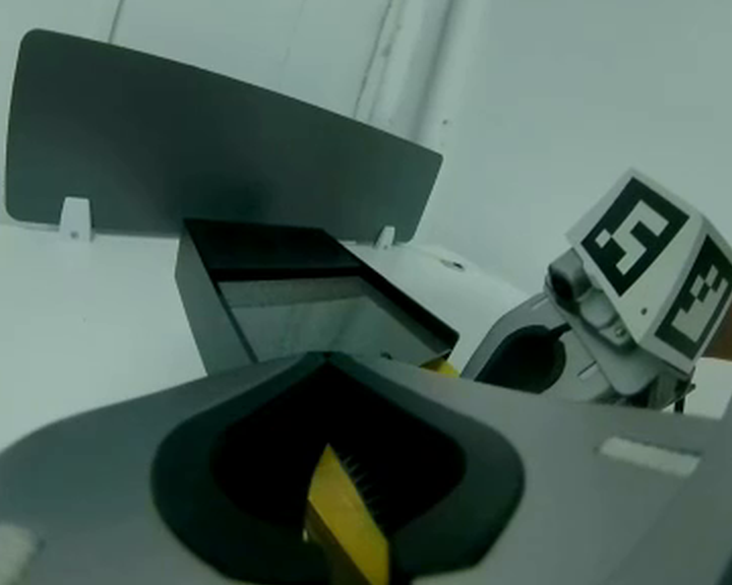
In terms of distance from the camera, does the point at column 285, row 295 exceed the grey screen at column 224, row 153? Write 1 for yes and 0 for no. 0
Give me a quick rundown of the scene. The camera looks past a grey gripper part toward a white surface, with a dark box-like object in the middle and a dark panel standing behind it. Off to the right is another device with square fiducial-style markers on it. The whole picture has a slightly greenish tint and pale walls in the background.
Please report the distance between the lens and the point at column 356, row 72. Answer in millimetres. Roughly 549 mm from the viewpoint.
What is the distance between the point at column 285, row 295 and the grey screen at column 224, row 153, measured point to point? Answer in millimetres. They're about 240 mm apart.
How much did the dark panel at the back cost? I can't tell its price from a photo.
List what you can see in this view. A dark rounded panel on white clips, a dark open box-like object, a grey gripper part with a yellow piece in its opening, and a second device carrying black-and-white markers.
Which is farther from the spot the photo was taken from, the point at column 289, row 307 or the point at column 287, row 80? the point at column 287, row 80
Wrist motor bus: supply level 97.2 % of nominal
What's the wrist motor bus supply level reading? It reads 97.2 % of nominal.
